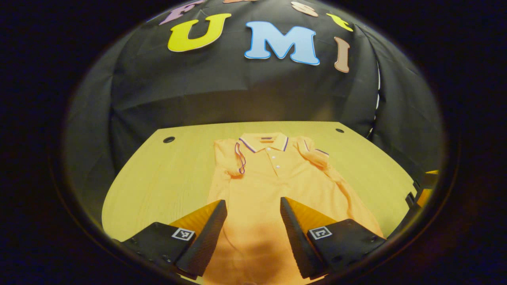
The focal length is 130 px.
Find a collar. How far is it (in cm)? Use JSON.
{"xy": [252, 139], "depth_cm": 46.4}
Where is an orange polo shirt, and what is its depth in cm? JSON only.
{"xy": [273, 166], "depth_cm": 34.0}
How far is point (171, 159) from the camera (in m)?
0.353
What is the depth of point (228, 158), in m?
0.369
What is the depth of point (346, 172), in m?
0.309
